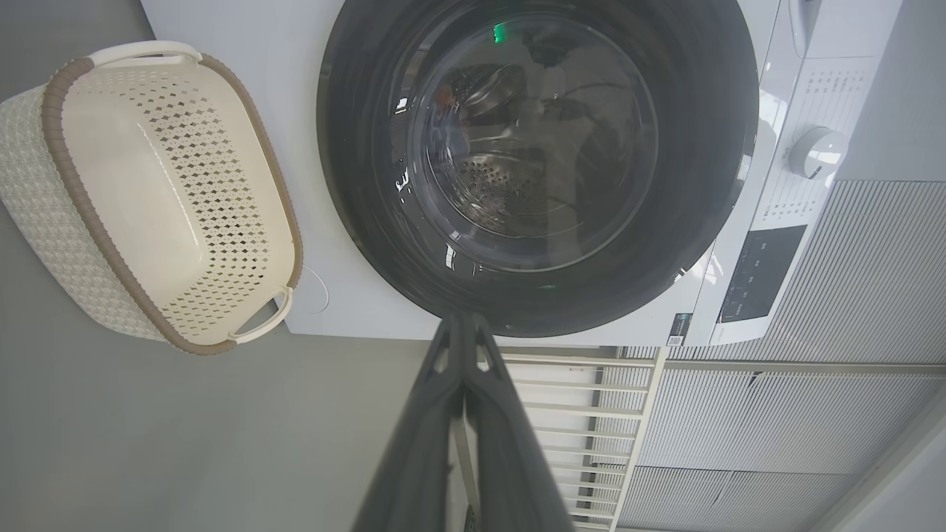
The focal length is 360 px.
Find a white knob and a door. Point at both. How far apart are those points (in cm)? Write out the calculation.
White knob: at (817, 151), depth ≈ 34.8 cm
Door: at (355, 185), depth ≈ 42.3 cm
Difference across the image ≈ 47.9 cm
Depth difference = 42.3 − 34.8 = 7.5 cm
Total distance = √(difference across the image² + depth difference²) = √(47.9² + 7.5²) = 48.5 cm
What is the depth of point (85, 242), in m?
0.269
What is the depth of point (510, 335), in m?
0.496
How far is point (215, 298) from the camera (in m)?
0.446
